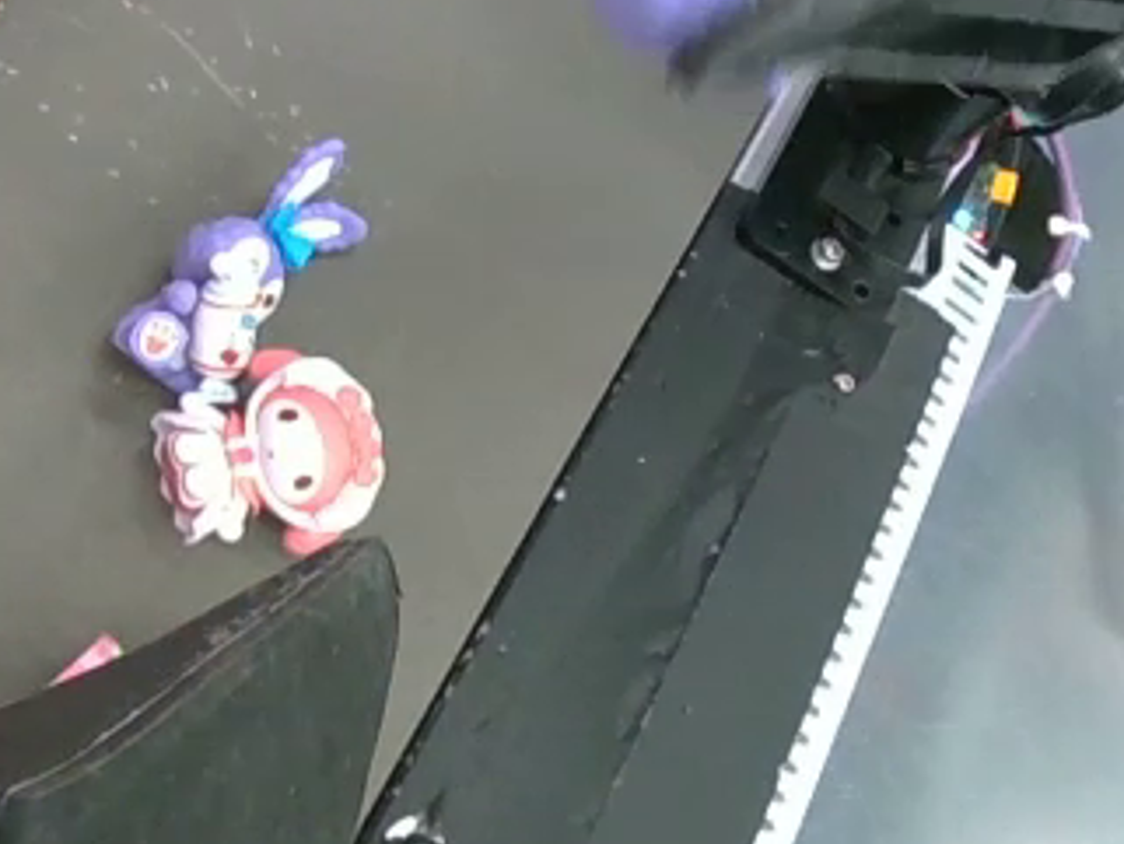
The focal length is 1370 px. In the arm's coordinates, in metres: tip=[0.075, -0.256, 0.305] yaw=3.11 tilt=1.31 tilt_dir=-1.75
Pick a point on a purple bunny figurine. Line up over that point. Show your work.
Purple bunny figurine: at (187, 337)
Going straight down, the gripper lands at: (282, 813)
Error right in the image ≈ -0.049 m
Error up in the image ≈ 0.125 m
Image right, in the arm's axes = (cos(yaw), sin(yaw)) = (cos(3.11), sin(3.11)) = (-1.000, 0.032)
Image up, in the arm's axes = (-sin(yaw), cos(yaw)) = (-0.032, -1.000)
Move = error right · image right + error up · image up = -0.049 · (-1.000, 0.032) + 0.125 · (-0.032, -1.000) = (0.045, -0.127) m
Target = tip + move = (0.075, -0.256) + (0.045, -0.127) = (0.120, -0.383) m
Length of the move = √(0.045² + (-0.127)²) = 0.135 m
Lined up to begin with (within 0.02 m)? 0.135 ≥ 0.02, so no
